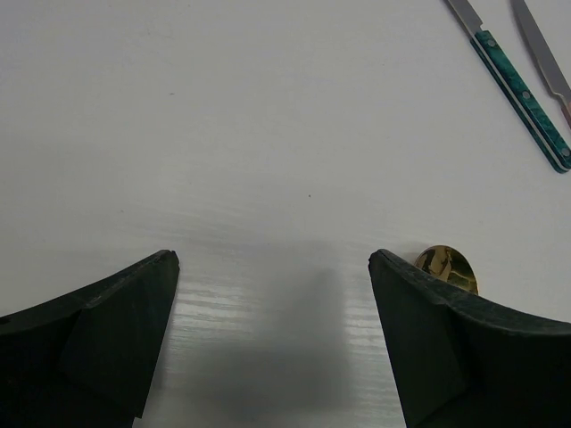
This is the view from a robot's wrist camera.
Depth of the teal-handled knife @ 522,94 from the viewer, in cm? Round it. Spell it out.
twenty-three centimetres
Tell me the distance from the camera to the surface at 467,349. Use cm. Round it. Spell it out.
seven centimetres
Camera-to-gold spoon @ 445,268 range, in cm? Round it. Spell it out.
sixteen centimetres
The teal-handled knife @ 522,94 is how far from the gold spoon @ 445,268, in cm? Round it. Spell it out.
sixteen centimetres
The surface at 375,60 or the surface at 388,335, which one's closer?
the surface at 388,335
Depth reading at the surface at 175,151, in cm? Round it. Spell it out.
seventeen centimetres
